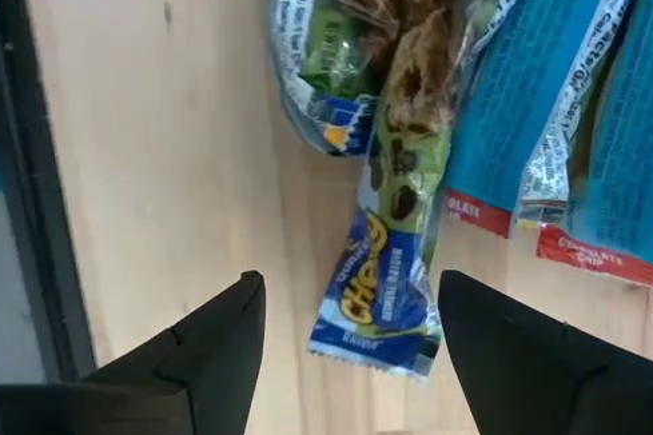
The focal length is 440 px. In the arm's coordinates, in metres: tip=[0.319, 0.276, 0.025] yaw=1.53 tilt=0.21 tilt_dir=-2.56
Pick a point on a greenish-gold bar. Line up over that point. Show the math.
Greenish-gold bar: at (390, 271)
Where the gripper would land: (364, 287)
Offset right in the picture ~ 0.007 m
Offset up in the picture ~ 0.005 m
Picture right, in the arm's axes = (cos(yaw), sin(yaw)) = (cos(1.53), sin(1.53)) = (0.041, 0.999)
Picture up, in the arm's axes = (-sin(yaw), cos(yaw)) = (-0.999, 0.041)
Move = offset right * picture right + offset up * picture up = 0.007 * (0.041, 0.999) + 0.005 * (-0.999, 0.041) = (-0.005, 0.007) m
New position = tip + move = (0.319, 0.276) + (-0.005, 0.007) = (0.314, 0.283) m
Distance to move = sqrt((-0.005)**2 + 0.007**2) = 0.009 m
Lined up already (within 0.02 m)? 0.009 < 0.02, so yes
